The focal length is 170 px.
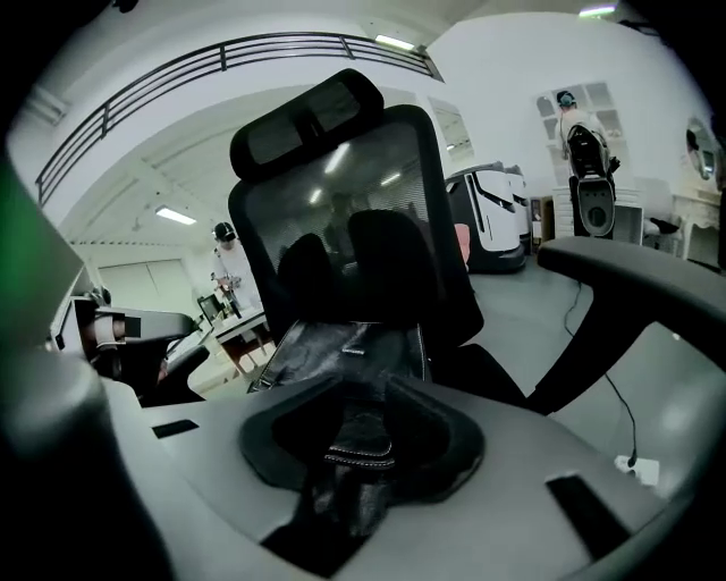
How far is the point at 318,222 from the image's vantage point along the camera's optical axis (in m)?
0.331

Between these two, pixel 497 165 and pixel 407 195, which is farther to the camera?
pixel 497 165

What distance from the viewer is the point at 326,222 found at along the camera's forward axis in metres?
0.328

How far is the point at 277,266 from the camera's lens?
35.4 cm

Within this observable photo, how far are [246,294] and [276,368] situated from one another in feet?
4.936

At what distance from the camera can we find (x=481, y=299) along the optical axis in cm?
124.4

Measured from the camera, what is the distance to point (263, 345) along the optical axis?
1477 mm

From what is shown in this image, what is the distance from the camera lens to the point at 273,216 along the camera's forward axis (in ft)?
1.150

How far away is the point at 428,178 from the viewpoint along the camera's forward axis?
0.281m

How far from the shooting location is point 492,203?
1.207 metres

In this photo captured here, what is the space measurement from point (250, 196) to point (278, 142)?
0.150m

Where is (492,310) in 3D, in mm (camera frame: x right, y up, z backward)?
(943, -132, -1082)

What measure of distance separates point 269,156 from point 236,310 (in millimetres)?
1325

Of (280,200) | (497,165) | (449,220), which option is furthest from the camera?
(497,165)

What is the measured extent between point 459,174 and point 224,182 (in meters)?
3.569

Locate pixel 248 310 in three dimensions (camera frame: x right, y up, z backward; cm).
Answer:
(-103.5, -16.2, -137.6)
